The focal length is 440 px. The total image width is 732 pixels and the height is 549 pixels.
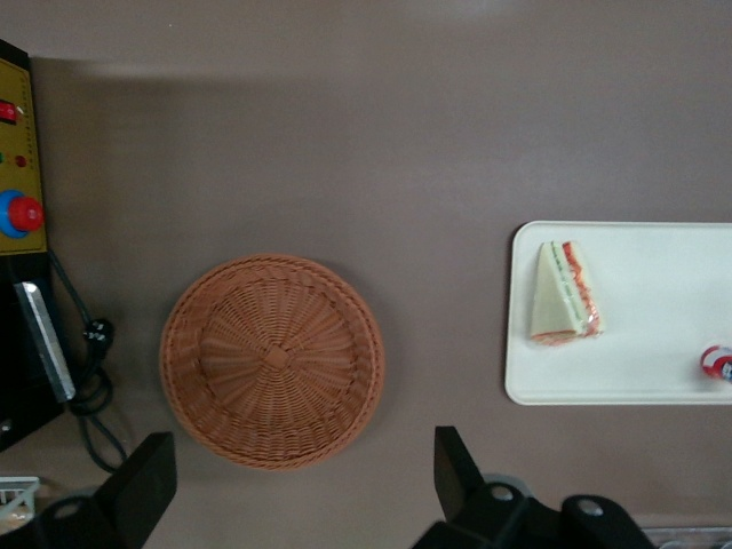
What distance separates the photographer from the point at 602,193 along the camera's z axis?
620 millimetres

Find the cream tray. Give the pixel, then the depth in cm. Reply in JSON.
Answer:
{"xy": [653, 367], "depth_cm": 65.1}

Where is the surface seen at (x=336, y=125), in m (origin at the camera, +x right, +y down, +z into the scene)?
(-0.044, -0.211, 0.600)

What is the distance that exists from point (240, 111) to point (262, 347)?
32.3cm

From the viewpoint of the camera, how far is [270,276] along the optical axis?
594 millimetres

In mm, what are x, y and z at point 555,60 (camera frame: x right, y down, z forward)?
(252, -299, 597)

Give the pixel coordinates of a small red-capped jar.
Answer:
(716, 361)

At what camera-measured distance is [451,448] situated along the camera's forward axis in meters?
0.13

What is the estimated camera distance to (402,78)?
23.42 inches

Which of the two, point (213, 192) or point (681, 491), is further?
point (681, 491)

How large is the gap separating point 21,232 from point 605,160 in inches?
30.19

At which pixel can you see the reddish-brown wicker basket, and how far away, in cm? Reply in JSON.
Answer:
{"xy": [272, 359], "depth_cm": 62.2}

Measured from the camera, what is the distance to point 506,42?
59.3cm

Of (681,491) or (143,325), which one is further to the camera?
(681,491)

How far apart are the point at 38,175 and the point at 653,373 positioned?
90.5 centimetres

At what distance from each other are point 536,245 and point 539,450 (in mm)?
309

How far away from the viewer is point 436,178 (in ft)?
2.01

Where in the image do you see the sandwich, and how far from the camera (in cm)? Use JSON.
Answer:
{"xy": [564, 294], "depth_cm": 59.5}

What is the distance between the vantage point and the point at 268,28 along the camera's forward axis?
584 mm

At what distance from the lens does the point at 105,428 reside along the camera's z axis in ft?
2.10
